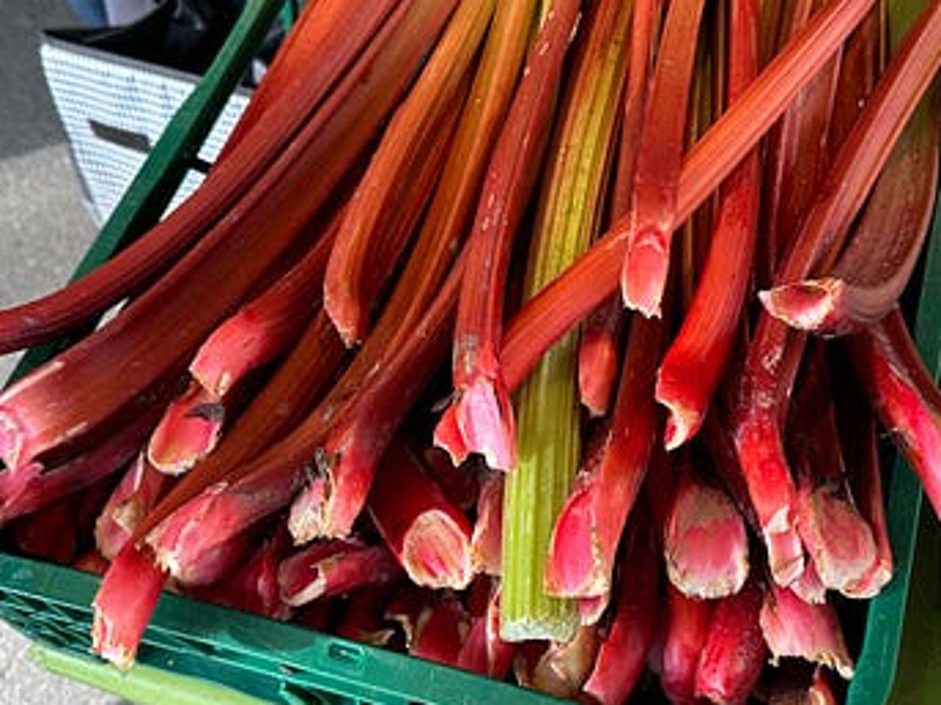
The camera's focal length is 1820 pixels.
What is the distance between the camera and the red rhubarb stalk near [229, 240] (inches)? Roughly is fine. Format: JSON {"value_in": 36}
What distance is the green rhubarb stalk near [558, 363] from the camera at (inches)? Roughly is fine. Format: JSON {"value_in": 34}
